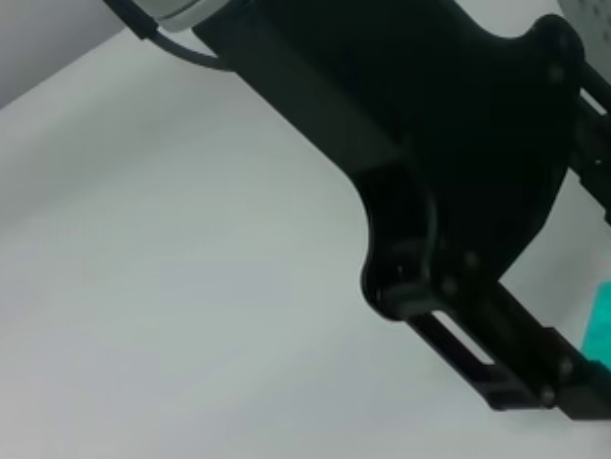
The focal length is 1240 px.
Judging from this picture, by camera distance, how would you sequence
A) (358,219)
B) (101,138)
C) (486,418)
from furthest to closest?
(101,138) → (358,219) → (486,418)

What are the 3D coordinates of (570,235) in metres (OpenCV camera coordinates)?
(0.085, 0.002, 0.398)

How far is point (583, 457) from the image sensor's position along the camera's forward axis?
33.2 centimetres

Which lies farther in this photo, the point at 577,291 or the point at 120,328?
the point at 120,328

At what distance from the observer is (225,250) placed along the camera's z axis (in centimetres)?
48.5

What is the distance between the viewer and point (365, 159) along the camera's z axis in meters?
0.287

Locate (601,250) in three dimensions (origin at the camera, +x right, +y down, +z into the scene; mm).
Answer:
(92, 6, 386)

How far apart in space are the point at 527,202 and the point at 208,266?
0.691 feet

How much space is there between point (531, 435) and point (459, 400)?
29 millimetres

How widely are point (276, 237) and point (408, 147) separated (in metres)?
0.200

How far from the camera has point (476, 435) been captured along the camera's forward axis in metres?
0.355

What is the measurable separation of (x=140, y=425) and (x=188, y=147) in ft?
0.546

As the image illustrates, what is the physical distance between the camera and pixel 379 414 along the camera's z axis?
37.9 cm

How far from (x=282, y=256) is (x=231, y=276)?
22 mm

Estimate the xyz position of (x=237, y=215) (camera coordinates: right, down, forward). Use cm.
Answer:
(-2.7, -0.6, 50.0)

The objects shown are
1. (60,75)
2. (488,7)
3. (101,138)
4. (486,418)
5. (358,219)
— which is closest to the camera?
(486,418)

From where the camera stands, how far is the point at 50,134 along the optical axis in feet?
2.094

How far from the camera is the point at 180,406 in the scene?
42.7 centimetres

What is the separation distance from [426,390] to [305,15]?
0.150 metres

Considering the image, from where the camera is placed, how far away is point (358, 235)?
451 mm

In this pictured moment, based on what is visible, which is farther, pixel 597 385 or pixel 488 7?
pixel 488 7

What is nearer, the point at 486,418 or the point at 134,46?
the point at 486,418

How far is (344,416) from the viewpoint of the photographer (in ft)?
1.266
